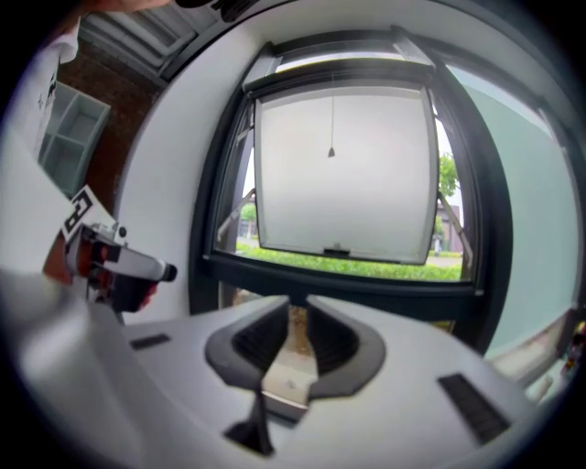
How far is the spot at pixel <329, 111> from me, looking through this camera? 48.8 centimeters.
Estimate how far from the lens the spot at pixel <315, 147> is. 55.1 centimeters.
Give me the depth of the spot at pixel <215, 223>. 44.9 centimeters.
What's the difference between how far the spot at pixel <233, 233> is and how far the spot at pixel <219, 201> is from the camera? 16.3 centimeters.
